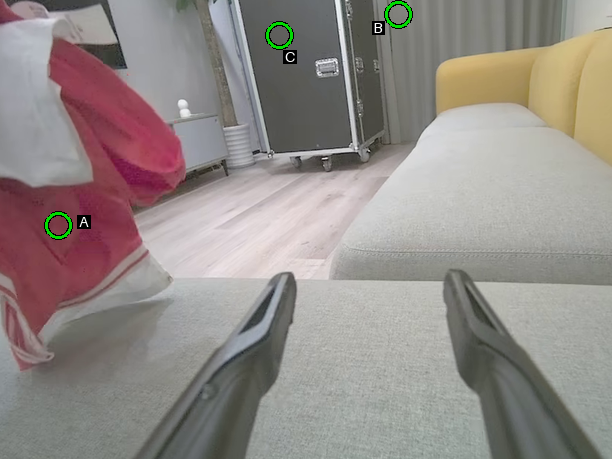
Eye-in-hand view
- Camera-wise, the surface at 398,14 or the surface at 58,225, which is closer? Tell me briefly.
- The surface at 58,225, I think.
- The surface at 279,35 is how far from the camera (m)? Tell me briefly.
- About 2.52 m.
